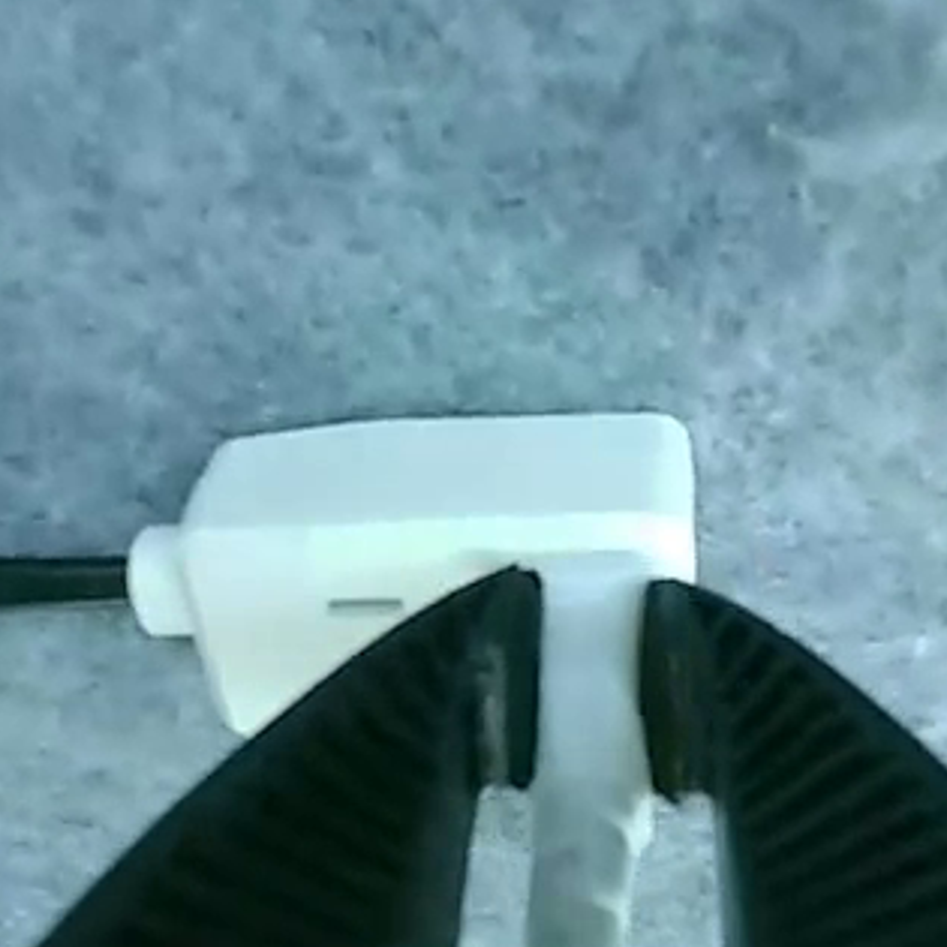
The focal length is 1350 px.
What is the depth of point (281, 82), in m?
0.115
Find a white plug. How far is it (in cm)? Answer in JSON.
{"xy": [317, 533], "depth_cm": 12.5}
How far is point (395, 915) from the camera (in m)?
0.086
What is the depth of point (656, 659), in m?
0.116
